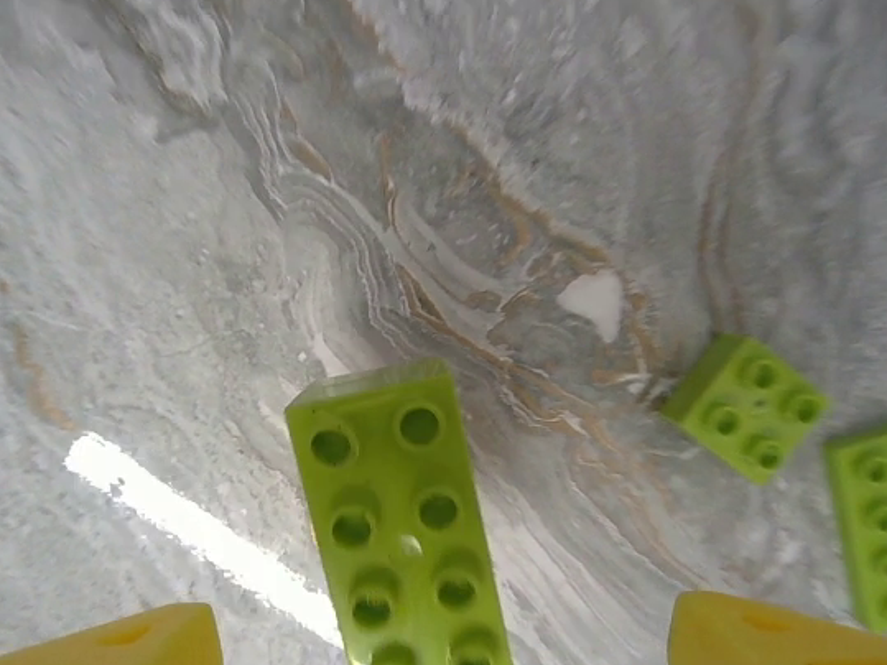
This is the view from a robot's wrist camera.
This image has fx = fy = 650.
### If the photo were rotated 90 degrees clockwise, which would be further right: the long green brick located at (399,532) or the square green brick located at (744,405)?
the square green brick

### When shrinking the frame from the right edge only, which survives the crop longest, the square green brick located at (744,405) or the long green brick located at (399,532)?
the long green brick

### After the wrist spins the camera half a turn around its viewing axis, where would the square green brick located at (744,405) be relative to the long green brick located at (399,532): left or right?
left

### Someone ordered these by distance from the lens, farthest first: the long green brick located at (399,532), then the square green brick located at (744,405). Is that wrong or correct?
wrong

### If a function returns true when its first argument is farther from the camera, does `check(the long green brick located at (399,532), the square green brick located at (744,405))` return true?
no

